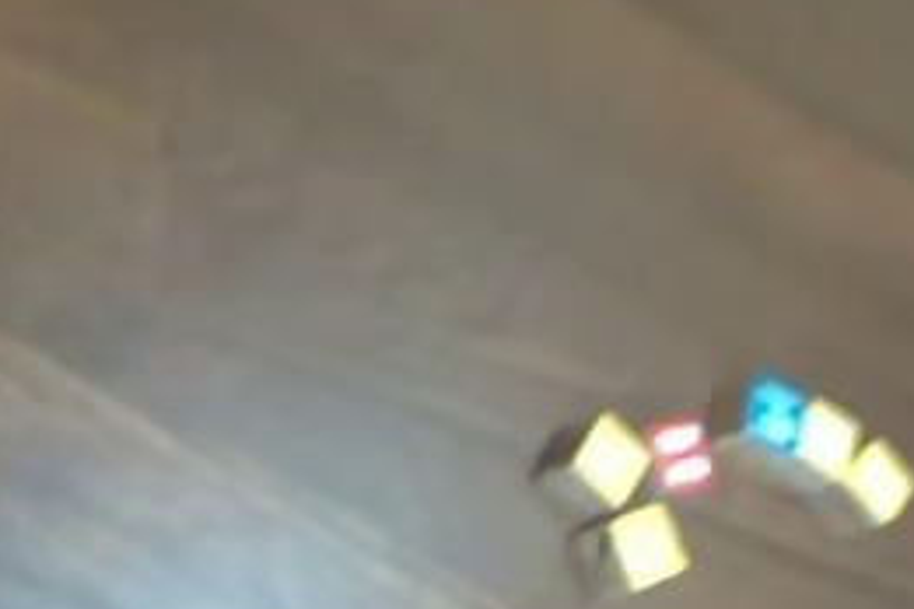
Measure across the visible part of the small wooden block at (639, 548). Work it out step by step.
Real size ≈ 5.2 cm
Opposite edges: (574, 573), (682, 533)
Apparent size = √((682 - 574)² + (573 - 533)²) = 115 px
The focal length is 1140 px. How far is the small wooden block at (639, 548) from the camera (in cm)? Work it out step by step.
Distance from the camera = focal length · real size / apparent size = 1140 · 5.2 / 115 = 51.5 cm
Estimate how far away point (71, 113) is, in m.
0.517
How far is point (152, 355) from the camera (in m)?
0.479
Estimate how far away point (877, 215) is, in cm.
70.2
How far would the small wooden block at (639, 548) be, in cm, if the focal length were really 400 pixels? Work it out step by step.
Distance from the camera = focal length · real size / apparent size = 400 · 5.2 / 115 = 18.1 cm
